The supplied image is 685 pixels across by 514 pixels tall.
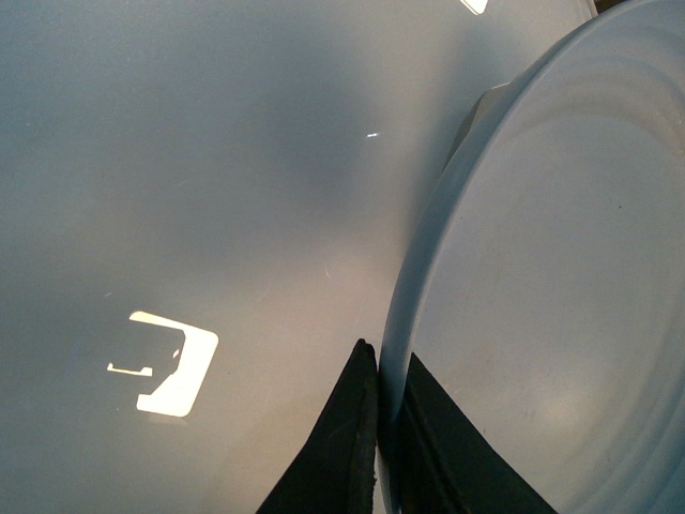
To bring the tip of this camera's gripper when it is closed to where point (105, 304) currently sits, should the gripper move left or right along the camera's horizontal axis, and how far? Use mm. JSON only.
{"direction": "left", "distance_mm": 168}

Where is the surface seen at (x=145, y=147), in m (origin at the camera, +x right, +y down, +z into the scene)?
(-0.135, -0.080, 0.292)

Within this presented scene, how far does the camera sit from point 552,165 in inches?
5.15

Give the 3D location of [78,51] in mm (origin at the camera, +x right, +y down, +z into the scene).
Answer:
(-167, -134, 269)

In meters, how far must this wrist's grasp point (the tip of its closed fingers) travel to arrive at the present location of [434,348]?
0.023

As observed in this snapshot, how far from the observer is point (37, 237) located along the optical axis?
265 mm

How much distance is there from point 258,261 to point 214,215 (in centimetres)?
4.9

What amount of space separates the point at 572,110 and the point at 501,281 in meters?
0.056

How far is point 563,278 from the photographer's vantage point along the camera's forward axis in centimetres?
14.2

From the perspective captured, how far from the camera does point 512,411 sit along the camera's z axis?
0.139 m

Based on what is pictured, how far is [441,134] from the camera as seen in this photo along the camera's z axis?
0.415 metres

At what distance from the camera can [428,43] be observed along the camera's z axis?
40.2cm

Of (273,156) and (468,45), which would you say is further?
(468,45)

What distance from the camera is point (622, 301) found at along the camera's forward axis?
0.536 ft

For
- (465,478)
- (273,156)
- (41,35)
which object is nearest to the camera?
(465,478)

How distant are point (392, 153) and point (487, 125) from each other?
0.312 metres

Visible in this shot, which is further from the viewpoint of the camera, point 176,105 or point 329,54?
point 329,54

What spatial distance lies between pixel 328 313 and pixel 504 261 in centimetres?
25.4

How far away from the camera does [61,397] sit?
0.276 metres

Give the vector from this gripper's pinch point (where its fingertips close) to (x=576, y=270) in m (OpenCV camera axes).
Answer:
(0.071, -0.019, 0.043)

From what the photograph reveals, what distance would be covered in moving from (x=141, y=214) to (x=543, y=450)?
273 mm

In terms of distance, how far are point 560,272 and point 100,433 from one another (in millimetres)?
301

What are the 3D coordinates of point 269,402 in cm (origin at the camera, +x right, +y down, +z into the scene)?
(-5.9, 11.3, 34.8)

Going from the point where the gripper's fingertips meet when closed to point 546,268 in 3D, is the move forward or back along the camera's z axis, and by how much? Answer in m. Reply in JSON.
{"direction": "forward", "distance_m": 0.035}

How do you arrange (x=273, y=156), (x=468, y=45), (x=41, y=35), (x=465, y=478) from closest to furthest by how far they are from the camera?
(x=465, y=478) → (x=41, y=35) → (x=273, y=156) → (x=468, y=45)

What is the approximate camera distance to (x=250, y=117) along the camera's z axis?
0.327 m

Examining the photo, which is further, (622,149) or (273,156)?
(273,156)
